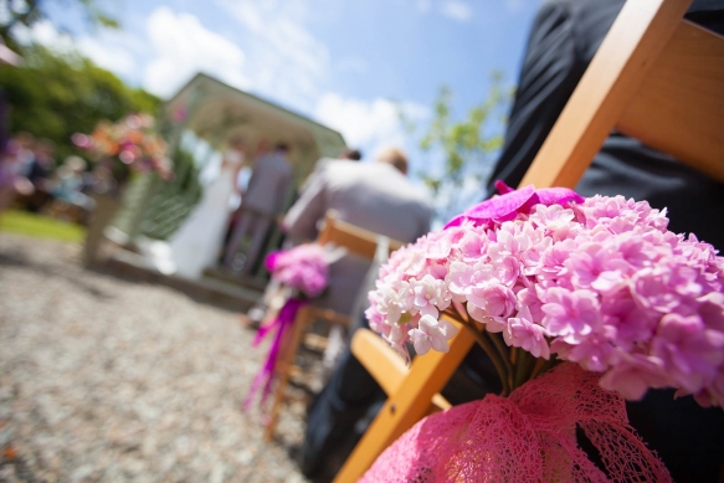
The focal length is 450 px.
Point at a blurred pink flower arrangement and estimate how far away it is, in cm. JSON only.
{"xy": [298, 294], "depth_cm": 175.6}
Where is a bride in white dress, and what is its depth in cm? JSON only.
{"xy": [201, 226], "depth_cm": 472.1}
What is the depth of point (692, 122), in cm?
77.2
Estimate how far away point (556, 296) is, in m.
0.564
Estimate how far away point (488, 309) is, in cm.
60.0
